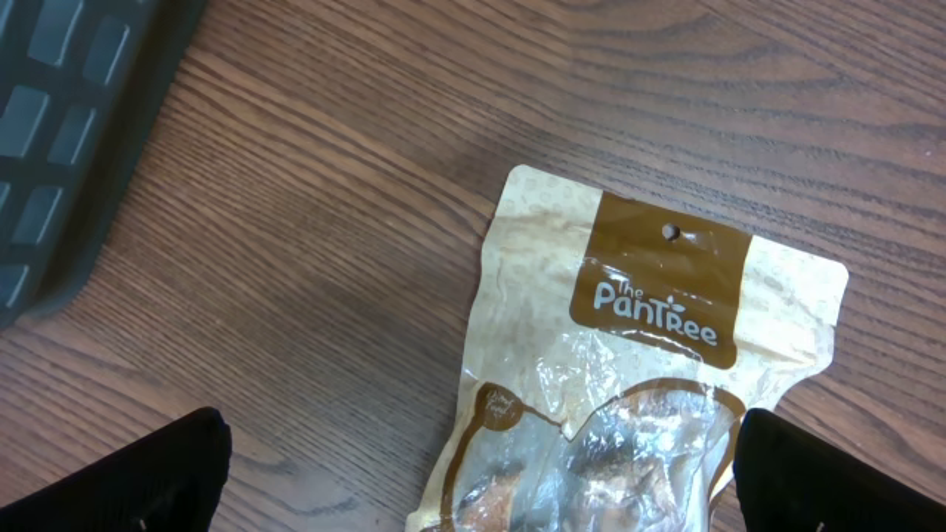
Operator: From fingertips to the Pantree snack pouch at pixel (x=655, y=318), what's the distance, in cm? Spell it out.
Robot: Thirteen centimetres
